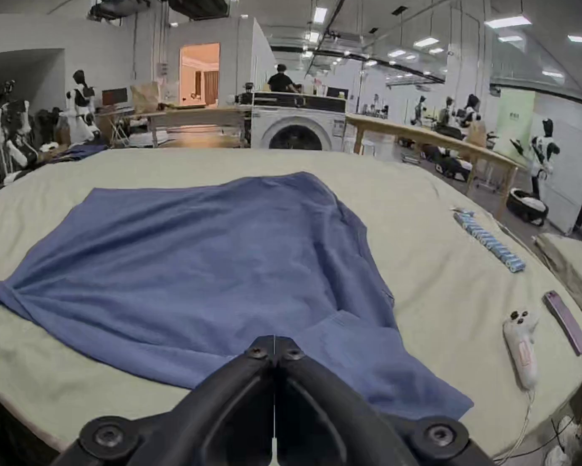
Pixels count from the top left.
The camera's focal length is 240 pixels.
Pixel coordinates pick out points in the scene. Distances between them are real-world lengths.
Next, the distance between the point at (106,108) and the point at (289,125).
483 cm
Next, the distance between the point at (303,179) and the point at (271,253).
23 cm
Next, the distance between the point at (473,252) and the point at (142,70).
674 cm
